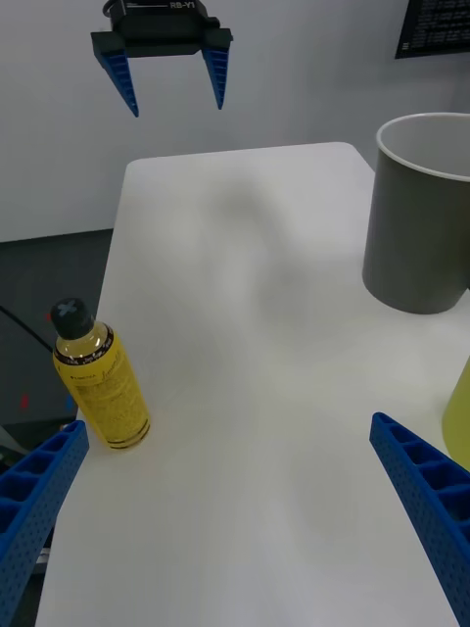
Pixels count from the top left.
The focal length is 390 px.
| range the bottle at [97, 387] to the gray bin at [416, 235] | 41.8cm |
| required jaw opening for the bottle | 6.1cm |
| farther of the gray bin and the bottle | the gray bin |
